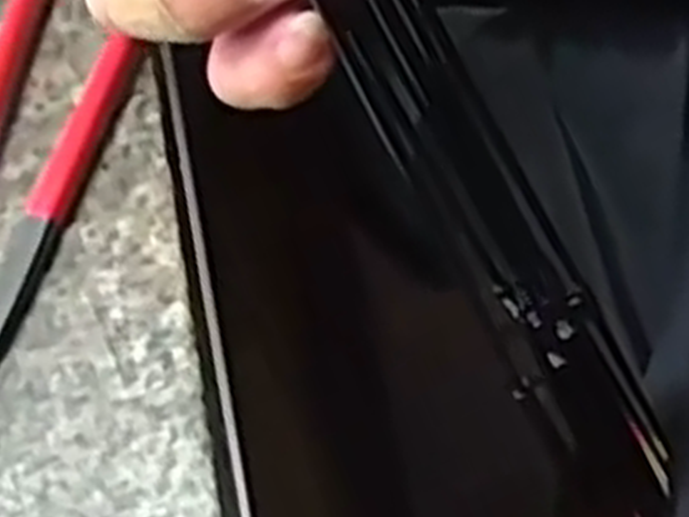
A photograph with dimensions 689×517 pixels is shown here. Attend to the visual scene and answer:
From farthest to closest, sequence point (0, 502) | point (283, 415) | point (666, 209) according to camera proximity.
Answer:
point (283, 415)
point (666, 209)
point (0, 502)

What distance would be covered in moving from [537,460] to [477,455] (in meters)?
0.038

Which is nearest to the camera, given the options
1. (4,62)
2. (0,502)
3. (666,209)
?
(0,502)

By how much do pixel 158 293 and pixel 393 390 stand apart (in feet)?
1.111

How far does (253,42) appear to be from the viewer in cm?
23.7

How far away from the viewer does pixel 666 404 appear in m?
0.480

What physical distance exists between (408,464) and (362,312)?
0.325 ft

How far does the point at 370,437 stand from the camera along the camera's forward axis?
751 mm

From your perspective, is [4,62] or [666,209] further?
[666,209]

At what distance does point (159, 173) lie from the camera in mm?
448

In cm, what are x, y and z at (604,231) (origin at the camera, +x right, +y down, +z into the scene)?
(11.2, -1.2, 57.3)

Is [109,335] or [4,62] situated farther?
[4,62]

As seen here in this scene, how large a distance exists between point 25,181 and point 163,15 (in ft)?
0.778

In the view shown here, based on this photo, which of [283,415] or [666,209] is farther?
[283,415]

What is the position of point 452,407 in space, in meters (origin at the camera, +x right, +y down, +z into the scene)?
(0.061, 0.084, 0.761)

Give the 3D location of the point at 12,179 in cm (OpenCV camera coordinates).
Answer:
(-11.3, -2.7, 45.7)

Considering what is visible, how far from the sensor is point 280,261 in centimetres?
69.2

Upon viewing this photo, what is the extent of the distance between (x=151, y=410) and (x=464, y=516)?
1.311ft

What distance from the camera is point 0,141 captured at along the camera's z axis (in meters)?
0.466

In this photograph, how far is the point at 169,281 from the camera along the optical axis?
0.429 meters

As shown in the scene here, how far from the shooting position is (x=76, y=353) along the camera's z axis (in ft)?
1.389

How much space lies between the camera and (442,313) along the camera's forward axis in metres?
0.746

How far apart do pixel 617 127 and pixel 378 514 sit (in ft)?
0.904
